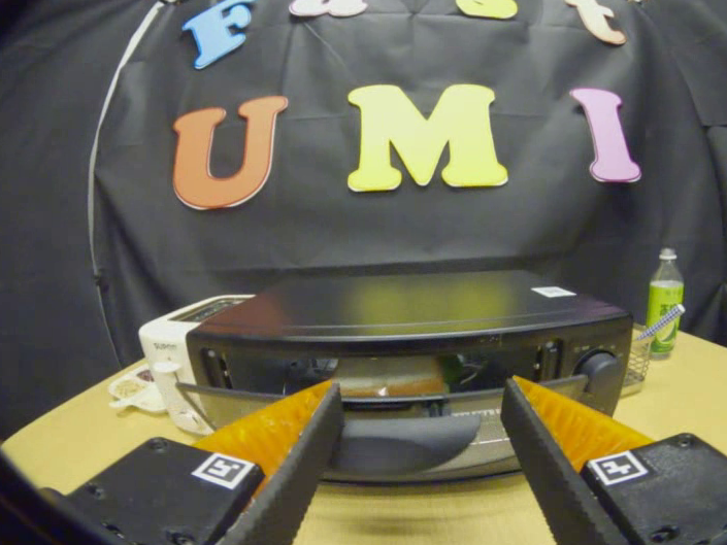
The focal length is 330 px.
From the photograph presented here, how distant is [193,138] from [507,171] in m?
0.81

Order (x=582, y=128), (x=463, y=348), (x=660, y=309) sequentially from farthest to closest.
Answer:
(x=582, y=128) → (x=660, y=309) → (x=463, y=348)

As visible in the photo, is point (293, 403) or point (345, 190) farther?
point (345, 190)

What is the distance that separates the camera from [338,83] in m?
0.69

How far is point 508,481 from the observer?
217mm

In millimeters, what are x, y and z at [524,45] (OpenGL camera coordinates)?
(411, 732, -629)

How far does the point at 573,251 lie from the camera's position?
67.1 centimetres

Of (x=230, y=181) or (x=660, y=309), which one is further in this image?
(x=230, y=181)

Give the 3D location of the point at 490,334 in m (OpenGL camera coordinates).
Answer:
(0.078, -0.045, -0.194)

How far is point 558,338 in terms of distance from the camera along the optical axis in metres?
0.18

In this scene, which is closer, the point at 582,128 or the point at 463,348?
the point at 463,348

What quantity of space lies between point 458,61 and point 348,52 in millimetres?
291

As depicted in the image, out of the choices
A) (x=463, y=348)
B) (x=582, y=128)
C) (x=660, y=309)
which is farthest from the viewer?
(x=582, y=128)

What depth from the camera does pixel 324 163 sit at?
0.71 meters

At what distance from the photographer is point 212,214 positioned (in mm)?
733

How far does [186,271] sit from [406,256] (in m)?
0.54

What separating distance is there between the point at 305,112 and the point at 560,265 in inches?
29.17

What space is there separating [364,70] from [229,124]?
0.38 m

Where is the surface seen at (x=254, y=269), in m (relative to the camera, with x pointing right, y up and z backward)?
(-0.252, 0.006, -0.734)

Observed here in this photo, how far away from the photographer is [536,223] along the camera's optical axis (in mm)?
667

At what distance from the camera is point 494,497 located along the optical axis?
202 mm

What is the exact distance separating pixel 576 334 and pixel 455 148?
62.9 centimetres

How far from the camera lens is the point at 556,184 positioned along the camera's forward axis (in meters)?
0.65
